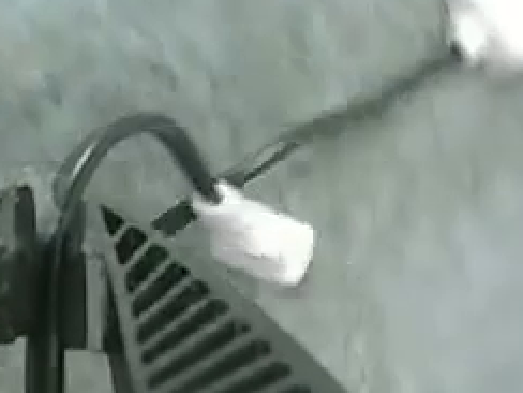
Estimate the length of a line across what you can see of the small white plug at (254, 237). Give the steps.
True size ≈ 3.5 cm
Endpoints: (191, 205), (308, 265)
Size in pixels = √((308 - 191)² + (265 - 205)²) = 131 px
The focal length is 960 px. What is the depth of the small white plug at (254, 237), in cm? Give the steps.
Distance = focal length · true size / size in pixels = 960 · 3.5 / 131 = 25.6 cm
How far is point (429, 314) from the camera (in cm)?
25.9
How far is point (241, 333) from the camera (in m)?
0.100
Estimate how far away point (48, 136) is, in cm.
24.3
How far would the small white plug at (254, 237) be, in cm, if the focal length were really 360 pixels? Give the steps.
Distance = focal length · true size / size in pixels = 360 · 3.5 / 131 = 9.6 cm
